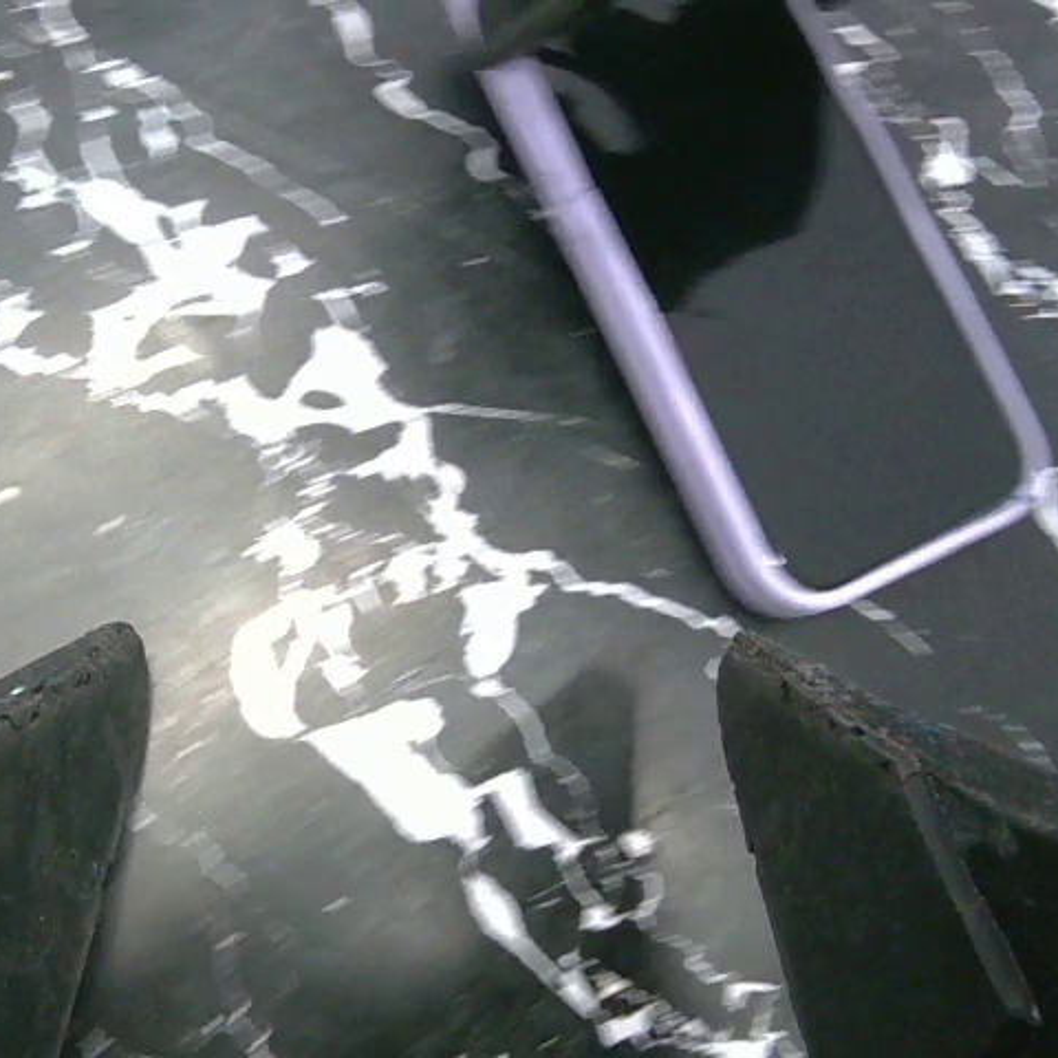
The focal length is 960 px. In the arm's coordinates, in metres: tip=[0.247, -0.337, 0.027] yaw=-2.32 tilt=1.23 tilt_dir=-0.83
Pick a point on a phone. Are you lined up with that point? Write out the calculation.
Phone: pixel (843, 419)
Spot straight below the gripper: (413, 669)
Error right in the image ≈ 0.080 m
Error up in the image ≈ 0.049 m
Image right, in the arm's axes = (cos(yaw), sin(yaw)) = (cos(-2.32), sin(-2.32)) = (-0.681, -0.732)
Image up, in the arm's axes = (-sin(yaw), cos(yaw)) = (0.732, -0.681)
Move = error right × image right + error up × image up = 0.080 × (-0.681, -0.732) + 0.049 × (0.732, -0.681) = (-0.019, -0.092) m
New position = tip + move = (0.247, -0.337) + (-0.019, -0.092) = (0.228, -0.429) m
Length of the move = √((-0.019)² + (-0.092)²) = 0.094 m
Lined up (within 0.02 m)? 0.094 ≥ 0.02, so no
